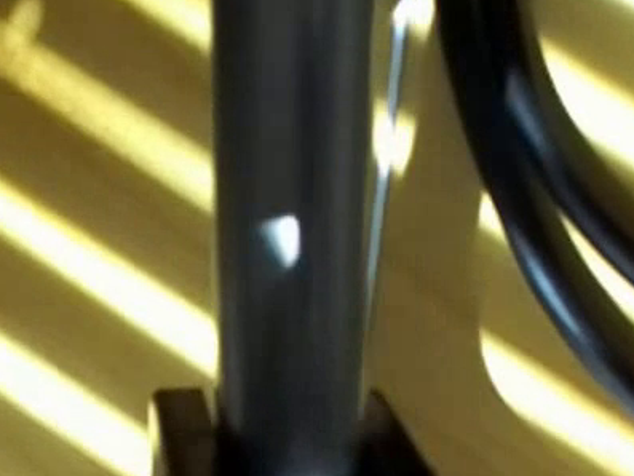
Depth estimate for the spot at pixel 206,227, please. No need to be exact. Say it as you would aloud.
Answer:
twenty-five centimetres
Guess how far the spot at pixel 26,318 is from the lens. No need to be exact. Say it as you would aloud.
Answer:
twenty-five centimetres
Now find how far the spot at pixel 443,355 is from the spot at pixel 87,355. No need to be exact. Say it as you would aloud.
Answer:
eight centimetres
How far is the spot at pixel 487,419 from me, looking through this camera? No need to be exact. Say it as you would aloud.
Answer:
twenty-six centimetres
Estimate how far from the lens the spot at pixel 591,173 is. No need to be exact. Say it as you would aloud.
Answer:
twenty-seven centimetres
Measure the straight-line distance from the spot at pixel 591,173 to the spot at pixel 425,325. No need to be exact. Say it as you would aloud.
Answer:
five centimetres
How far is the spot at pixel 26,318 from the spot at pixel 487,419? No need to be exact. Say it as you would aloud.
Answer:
ten centimetres
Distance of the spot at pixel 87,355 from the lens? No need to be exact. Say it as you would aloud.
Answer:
twenty-five centimetres
